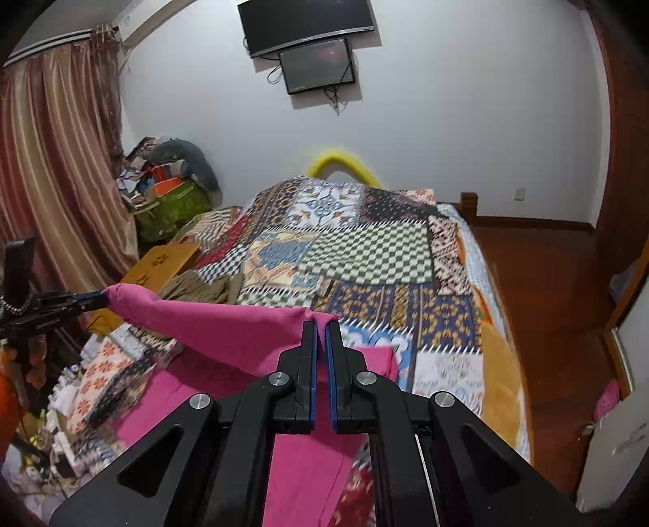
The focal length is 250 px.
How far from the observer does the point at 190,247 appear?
0.923 m

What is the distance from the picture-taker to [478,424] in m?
0.050

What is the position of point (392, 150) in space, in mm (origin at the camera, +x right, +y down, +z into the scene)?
(449, -704, 1331)

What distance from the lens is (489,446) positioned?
4.1 centimetres

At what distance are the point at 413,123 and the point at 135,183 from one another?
6.452 feet

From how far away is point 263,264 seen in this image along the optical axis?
554 millimetres

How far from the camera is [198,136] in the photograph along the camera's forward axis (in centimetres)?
150.6

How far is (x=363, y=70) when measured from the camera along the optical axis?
1054 millimetres

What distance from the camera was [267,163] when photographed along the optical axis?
5.124ft

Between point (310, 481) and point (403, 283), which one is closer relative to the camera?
point (310, 481)

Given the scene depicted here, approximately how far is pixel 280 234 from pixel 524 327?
3.640 ft

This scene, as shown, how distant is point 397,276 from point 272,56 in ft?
4.832

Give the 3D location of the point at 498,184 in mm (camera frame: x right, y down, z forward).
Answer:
(1179, -547, 1251)

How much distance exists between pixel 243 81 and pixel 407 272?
154.2cm

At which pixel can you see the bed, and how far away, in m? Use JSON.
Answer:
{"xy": [379, 253], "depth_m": 0.532}

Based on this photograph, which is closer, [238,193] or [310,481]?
[310,481]

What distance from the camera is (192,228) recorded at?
113.3cm

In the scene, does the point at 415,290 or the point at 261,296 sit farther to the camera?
the point at 261,296
